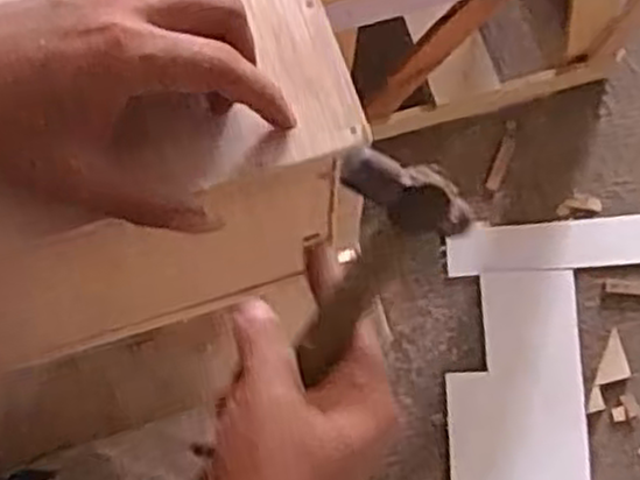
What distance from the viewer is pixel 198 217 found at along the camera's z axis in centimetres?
39.8

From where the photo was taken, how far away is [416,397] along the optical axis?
143.7 cm

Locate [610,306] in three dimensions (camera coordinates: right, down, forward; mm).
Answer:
(493, 114, 1463)

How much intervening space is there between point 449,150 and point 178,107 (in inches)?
46.06

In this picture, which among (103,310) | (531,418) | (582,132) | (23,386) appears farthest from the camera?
(582,132)

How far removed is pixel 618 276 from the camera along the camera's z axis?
1470 millimetres

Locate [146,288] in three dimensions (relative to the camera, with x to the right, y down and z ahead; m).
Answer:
(-0.115, 0.032, 0.584)

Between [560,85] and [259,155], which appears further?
[560,85]

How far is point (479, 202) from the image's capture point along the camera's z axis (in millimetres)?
1506

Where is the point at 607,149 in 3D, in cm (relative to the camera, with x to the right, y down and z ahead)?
(51.4, -16.1, 153.3)

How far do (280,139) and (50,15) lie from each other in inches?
4.41

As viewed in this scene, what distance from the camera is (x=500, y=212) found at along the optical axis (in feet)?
4.96

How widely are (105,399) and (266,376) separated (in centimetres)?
39.9

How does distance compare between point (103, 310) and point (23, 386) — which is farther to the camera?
point (23, 386)

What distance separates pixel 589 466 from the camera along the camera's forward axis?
54.33 inches

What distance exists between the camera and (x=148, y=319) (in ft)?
1.93

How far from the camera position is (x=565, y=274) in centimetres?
147.2

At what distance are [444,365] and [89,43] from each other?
1169 millimetres

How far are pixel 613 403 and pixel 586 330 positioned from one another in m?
0.13

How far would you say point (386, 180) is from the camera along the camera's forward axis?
0.36m

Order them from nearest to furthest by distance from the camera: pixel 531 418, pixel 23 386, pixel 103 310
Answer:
1. pixel 103 310
2. pixel 23 386
3. pixel 531 418

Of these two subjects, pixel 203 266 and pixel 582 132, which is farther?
pixel 582 132

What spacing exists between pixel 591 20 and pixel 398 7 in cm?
57.9
